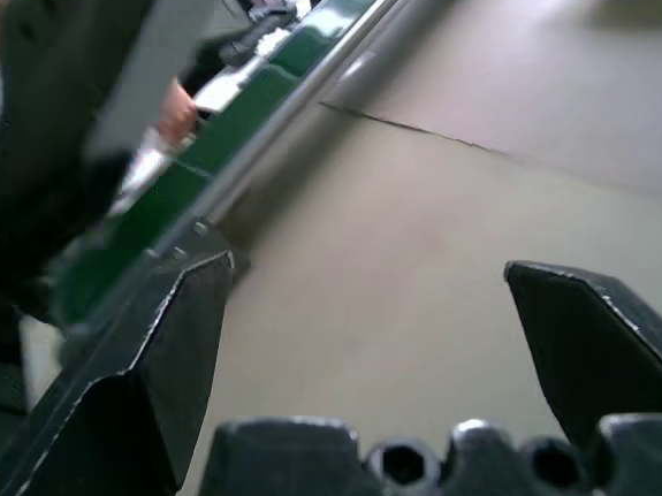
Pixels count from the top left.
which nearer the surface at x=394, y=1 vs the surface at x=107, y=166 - the surface at x=107, y=166
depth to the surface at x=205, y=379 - 3.3 inches
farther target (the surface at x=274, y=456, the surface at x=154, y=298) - the surface at x=154, y=298
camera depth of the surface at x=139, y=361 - 2.3 inches
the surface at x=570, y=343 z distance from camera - 3.1 inches
